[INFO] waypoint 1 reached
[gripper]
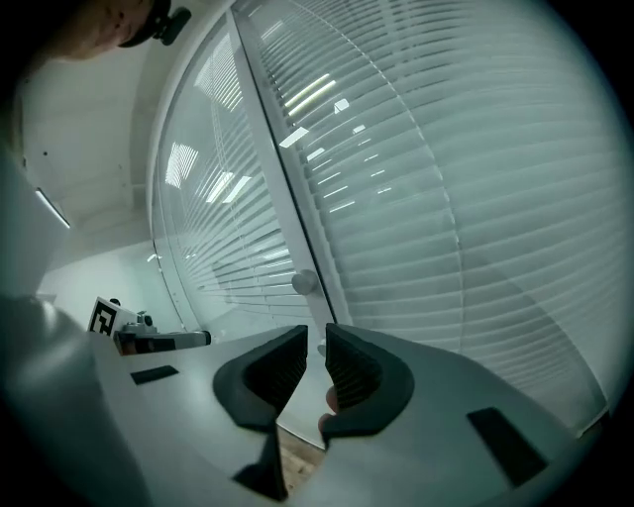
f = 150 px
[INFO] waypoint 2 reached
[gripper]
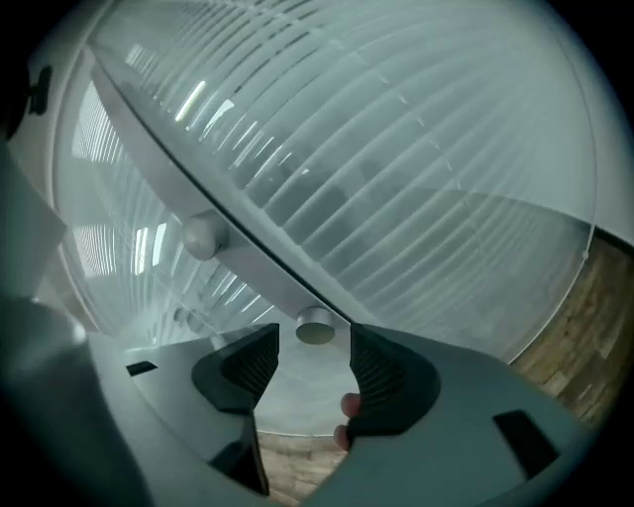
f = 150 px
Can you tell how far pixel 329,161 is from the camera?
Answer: 3.5 inches
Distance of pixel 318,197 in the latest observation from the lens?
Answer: 3.9 inches
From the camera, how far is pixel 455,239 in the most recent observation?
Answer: 4.0 inches
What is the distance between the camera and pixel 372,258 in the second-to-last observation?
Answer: 6.8 inches
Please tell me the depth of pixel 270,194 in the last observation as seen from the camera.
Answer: 4.0 inches
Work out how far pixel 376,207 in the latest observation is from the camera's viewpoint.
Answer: 3.9 inches
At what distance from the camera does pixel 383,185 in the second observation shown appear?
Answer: 3.6 inches
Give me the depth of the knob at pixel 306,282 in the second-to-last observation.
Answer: 7.7 inches
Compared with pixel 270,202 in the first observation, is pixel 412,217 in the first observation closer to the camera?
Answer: Yep
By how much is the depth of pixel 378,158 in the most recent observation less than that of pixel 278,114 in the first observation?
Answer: 3.8 inches
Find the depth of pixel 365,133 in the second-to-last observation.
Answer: 5.6 inches
